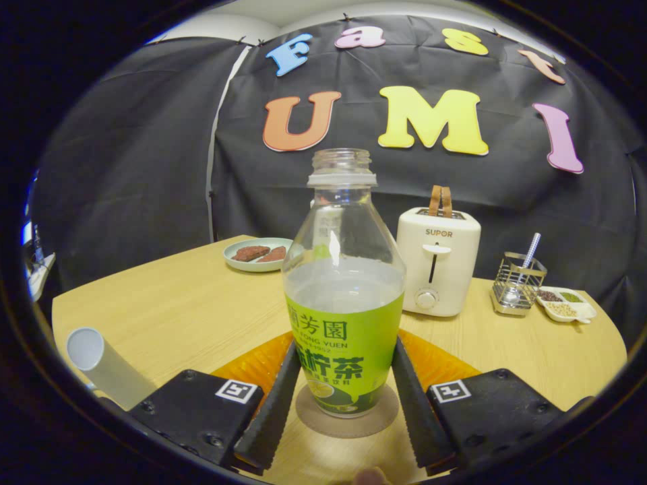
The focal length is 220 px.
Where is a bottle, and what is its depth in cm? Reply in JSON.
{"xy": [344, 267], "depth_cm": 9.4}
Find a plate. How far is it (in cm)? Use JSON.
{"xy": [251, 267], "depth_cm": 41.3}
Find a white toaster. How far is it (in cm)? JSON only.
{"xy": [437, 240], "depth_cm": 26.4}
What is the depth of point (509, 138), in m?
0.39
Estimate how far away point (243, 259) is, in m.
0.46
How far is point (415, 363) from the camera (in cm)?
9.7
